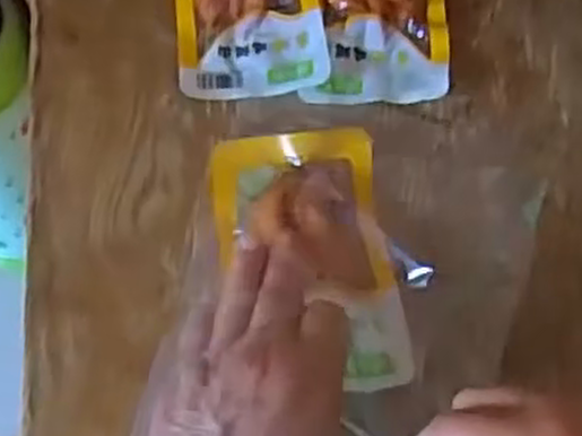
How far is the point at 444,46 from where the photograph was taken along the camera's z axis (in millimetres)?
501

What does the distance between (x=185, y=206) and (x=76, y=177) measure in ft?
0.195

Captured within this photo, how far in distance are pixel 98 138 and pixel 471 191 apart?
0.653 ft

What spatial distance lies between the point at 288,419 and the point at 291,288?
0.077 m

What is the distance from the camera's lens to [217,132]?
0.487 m

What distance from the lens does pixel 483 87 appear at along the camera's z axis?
0.493 meters

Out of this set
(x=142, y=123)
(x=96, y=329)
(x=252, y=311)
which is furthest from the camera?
(x=142, y=123)

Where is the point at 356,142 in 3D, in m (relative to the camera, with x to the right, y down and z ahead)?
(0.034, -0.039, 0.467)

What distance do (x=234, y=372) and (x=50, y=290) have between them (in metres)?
0.133

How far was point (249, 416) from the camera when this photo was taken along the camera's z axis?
0.346m

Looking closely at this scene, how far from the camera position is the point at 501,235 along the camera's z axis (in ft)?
1.432

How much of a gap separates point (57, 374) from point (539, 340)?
22.6cm

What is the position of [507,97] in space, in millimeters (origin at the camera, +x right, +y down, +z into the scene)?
(120, -66, 489)

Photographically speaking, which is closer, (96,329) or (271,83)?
(96,329)

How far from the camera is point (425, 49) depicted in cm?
50.2

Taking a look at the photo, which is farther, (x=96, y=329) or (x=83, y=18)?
(x=83, y=18)

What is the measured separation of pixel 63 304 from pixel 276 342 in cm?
13.1

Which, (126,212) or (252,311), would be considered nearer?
(252,311)

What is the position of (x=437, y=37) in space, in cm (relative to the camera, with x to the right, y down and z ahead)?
(8.3, -10.2, 50.4)

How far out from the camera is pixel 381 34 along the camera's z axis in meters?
0.507

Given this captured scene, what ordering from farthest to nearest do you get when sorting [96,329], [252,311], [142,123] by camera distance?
[142,123] → [96,329] → [252,311]

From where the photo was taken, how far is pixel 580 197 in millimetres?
459

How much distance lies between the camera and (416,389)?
406 millimetres
